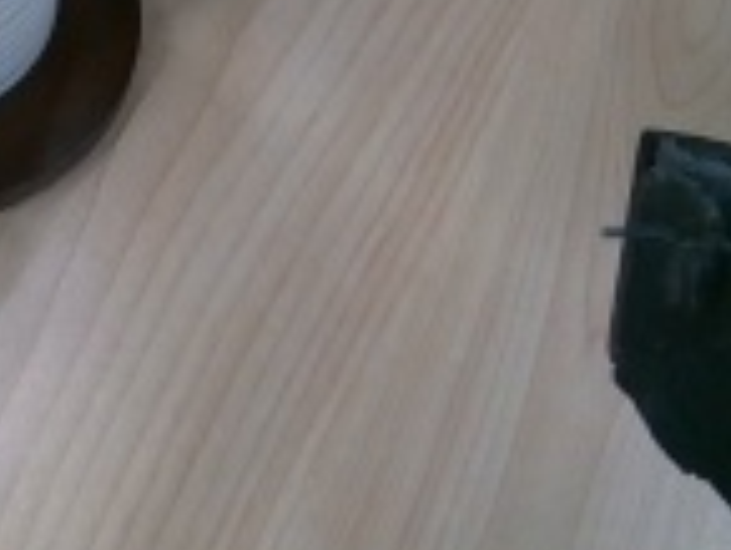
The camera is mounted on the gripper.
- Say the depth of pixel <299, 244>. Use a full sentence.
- The camera sees pixel <299, 244> at a depth of 27.2 centimetres.
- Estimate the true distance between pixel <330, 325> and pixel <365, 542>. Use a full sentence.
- The vector from pixel <330, 325> to pixel <365, 542> has a length of 5.0 centimetres.
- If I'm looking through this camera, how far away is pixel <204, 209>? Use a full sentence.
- Seen from the camera, pixel <204, 209> lies at a depth of 26.7 centimetres.
